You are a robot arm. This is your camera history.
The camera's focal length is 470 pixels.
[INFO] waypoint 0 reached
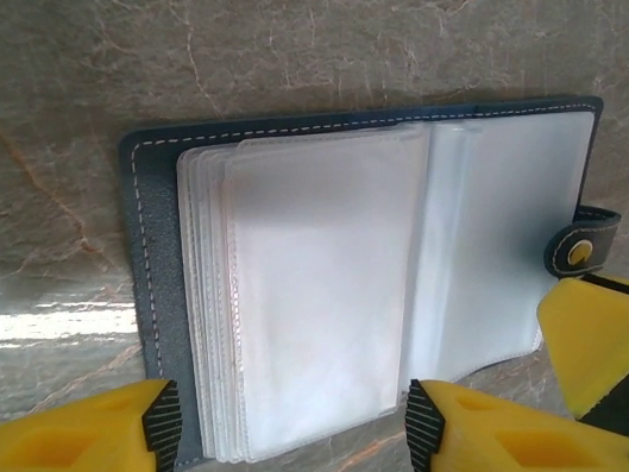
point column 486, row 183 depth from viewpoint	14.6 centimeters
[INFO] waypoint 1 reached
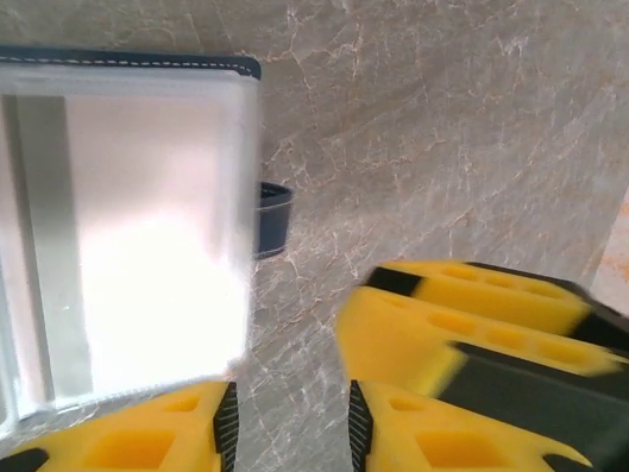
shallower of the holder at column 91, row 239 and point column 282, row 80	The holder at column 91, row 239
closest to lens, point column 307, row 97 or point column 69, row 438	Point column 69, row 438
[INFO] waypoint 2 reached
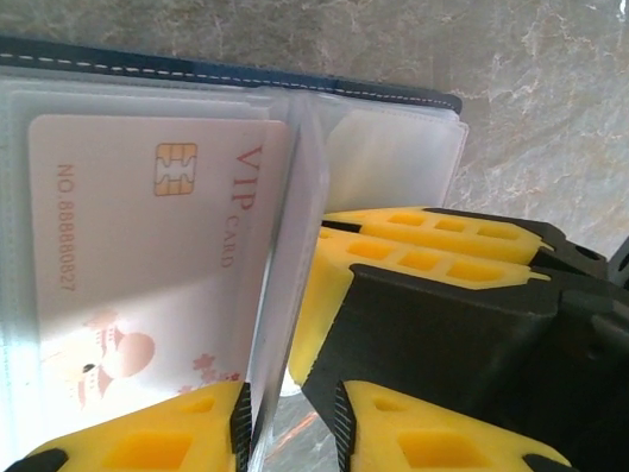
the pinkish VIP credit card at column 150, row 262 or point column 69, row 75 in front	Point column 69, row 75
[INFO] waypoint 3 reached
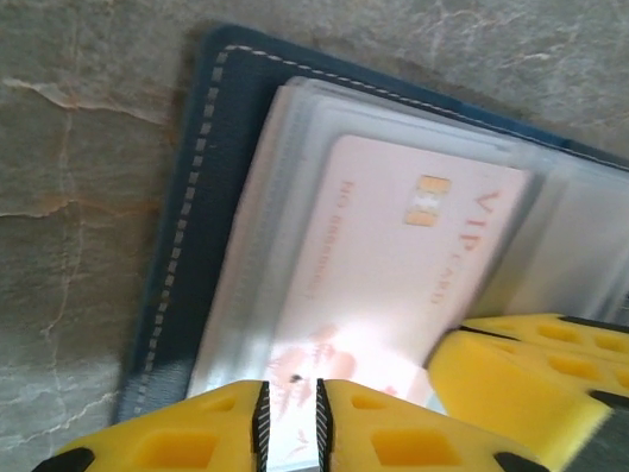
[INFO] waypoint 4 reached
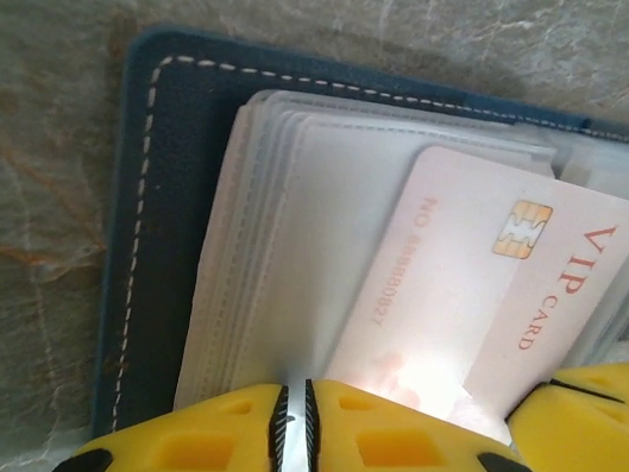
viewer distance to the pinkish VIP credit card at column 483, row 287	9.6 centimeters
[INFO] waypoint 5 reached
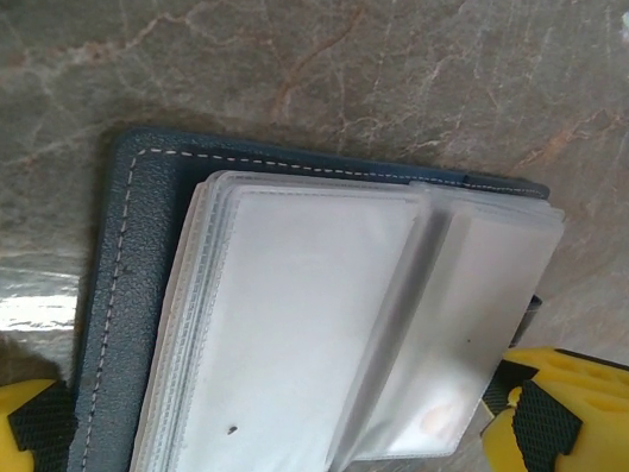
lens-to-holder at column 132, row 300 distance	8.9 centimeters
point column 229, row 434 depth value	11.1 centimeters
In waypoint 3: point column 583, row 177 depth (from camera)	13.1 centimeters
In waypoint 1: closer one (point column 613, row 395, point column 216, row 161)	Point column 613, row 395
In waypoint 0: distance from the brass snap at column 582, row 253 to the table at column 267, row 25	12.9 centimeters
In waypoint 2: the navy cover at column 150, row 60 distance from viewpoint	9.3 centimeters
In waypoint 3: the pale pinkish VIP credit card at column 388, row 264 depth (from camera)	10.6 centimeters
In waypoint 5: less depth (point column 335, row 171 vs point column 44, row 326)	Point column 44, row 326
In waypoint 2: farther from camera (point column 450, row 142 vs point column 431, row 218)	Point column 450, row 142
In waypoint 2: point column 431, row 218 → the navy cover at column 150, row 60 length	8.6 centimeters
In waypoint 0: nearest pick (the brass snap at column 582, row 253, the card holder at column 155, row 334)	The card holder
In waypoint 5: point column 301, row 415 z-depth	12.8 centimeters
